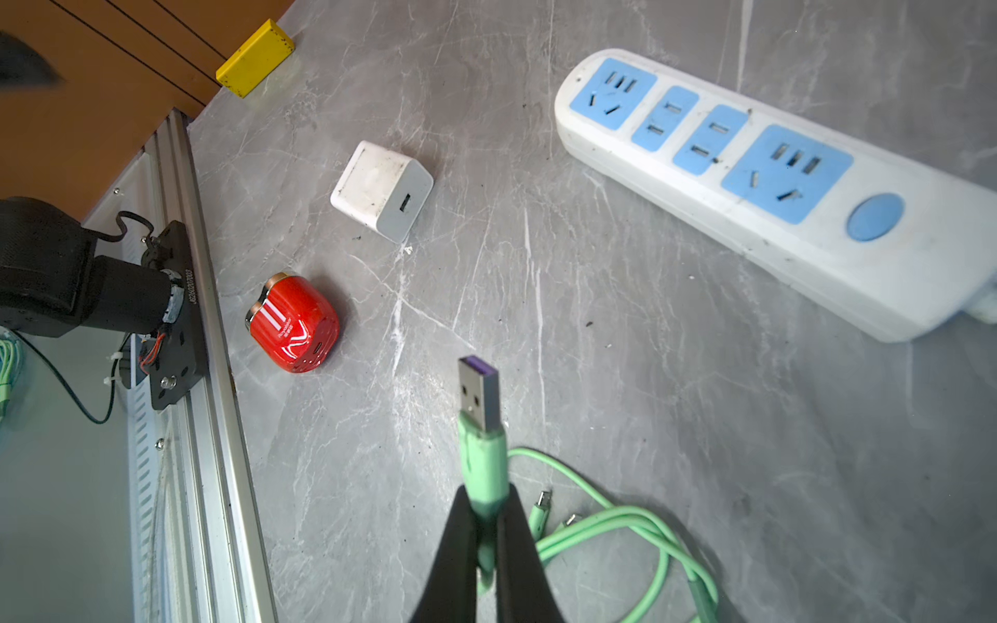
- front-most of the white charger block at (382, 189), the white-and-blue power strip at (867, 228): the white-and-blue power strip
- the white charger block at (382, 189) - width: 6.2 centimeters
